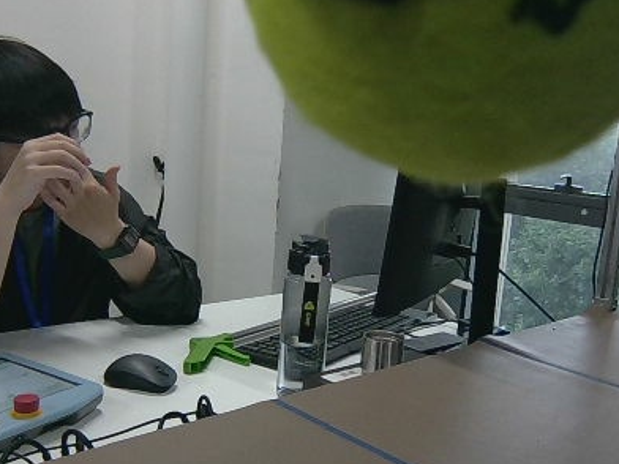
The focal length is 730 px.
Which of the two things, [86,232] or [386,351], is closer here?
[386,351]

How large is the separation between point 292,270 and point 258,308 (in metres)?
0.541

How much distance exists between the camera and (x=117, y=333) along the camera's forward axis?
1318 millimetres

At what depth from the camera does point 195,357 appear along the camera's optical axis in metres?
1.166

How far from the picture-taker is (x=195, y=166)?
8.925ft

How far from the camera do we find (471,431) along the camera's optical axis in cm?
73.2

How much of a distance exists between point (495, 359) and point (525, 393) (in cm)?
13.0

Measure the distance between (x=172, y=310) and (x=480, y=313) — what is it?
56.0 centimetres

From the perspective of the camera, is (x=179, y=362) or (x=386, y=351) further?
(x=179, y=362)

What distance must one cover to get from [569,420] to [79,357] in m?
0.761

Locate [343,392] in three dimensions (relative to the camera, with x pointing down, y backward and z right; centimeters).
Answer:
(18.1, -82.0, 3.8)

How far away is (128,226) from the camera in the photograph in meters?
1.269

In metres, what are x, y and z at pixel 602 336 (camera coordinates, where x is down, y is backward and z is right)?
(0.169, -1.153, 0.471)

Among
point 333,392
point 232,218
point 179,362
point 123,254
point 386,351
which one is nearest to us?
point 333,392

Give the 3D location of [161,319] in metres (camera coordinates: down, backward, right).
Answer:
(0.163, -1.371, -0.273)

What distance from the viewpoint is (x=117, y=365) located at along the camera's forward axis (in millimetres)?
1071

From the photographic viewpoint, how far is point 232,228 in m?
2.621

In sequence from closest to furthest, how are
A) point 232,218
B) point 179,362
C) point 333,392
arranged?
point 333,392 → point 179,362 → point 232,218

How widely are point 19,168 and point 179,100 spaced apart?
1.580 metres

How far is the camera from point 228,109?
8.503 feet

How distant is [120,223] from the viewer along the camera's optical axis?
124.5cm

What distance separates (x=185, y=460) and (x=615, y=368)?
63.4 centimetres
